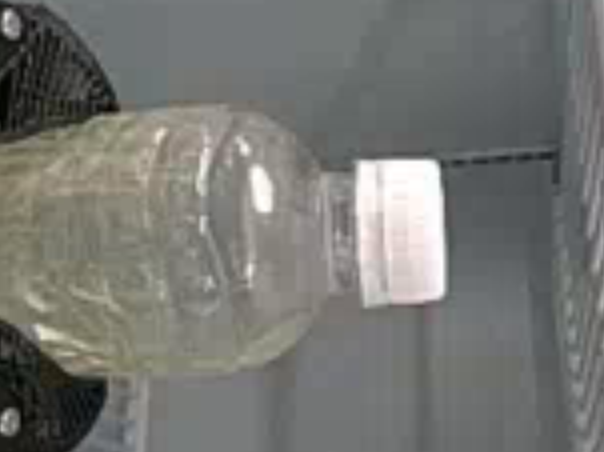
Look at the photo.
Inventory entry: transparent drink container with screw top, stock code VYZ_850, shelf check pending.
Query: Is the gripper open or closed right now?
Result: The gripper's fingers are spread apart, with a bottle between them.
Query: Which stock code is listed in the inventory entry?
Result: The stock code listed is VYZ_850.
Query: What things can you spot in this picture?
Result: I can see a clear plastic bottle with a white cap, two black gripper fingers at the left edge, and a grey surface with a dark line and a ridged strip on the right.
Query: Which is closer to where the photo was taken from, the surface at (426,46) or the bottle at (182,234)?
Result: The bottle at (182,234).
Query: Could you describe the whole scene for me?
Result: A clear plastic bottle with a white cap lies sideways across the view, its capped end pointing right. Black, textured gripper fingers sit above and below it at the left edge. The background is mostly grey, with a short dark line near the cap and a ridged grey area along the right side.
